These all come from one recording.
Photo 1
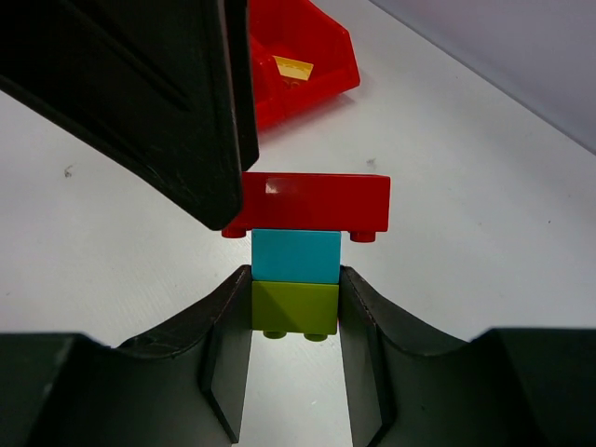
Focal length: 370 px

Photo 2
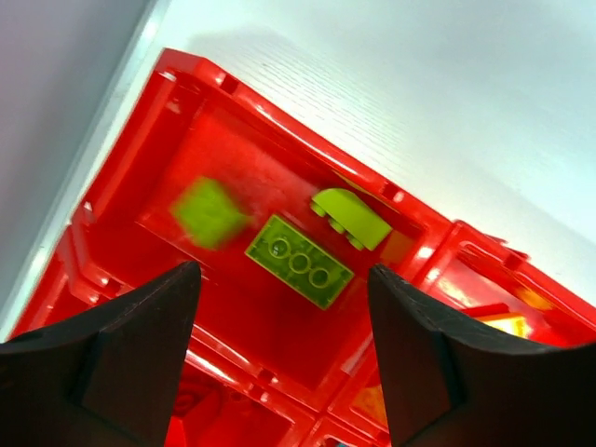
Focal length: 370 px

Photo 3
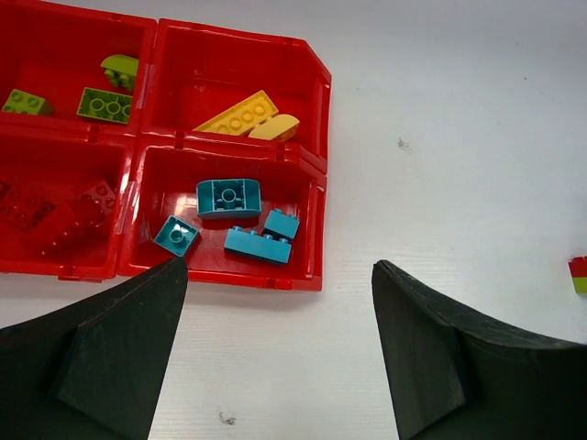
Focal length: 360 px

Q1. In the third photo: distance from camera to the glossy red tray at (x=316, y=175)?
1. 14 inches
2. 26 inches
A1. 1. 14 inches

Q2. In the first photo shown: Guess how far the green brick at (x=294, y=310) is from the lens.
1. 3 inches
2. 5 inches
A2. 2. 5 inches

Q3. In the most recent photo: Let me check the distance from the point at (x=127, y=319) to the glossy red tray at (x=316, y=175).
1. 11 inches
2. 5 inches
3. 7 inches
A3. 1. 11 inches

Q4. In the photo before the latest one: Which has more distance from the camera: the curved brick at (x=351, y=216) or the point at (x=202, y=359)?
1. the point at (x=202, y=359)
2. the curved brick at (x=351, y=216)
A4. 2. the curved brick at (x=351, y=216)

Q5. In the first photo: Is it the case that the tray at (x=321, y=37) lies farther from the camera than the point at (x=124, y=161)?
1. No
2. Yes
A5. 2. Yes

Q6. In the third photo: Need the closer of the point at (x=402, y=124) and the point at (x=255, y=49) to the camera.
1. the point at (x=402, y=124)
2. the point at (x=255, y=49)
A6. 2. the point at (x=255, y=49)

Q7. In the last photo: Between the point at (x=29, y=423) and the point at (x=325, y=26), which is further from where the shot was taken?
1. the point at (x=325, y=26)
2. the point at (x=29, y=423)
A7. 1. the point at (x=325, y=26)

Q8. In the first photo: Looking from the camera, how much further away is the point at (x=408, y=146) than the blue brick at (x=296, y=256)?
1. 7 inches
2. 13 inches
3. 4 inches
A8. 2. 13 inches

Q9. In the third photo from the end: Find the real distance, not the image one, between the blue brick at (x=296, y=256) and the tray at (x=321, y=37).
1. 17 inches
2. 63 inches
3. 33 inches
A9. 1. 17 inches

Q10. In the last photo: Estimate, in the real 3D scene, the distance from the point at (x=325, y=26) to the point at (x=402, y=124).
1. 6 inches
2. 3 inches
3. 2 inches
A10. 1. 6 inches

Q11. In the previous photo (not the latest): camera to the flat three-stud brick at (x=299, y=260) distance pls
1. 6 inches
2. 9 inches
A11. 2. 9 inches

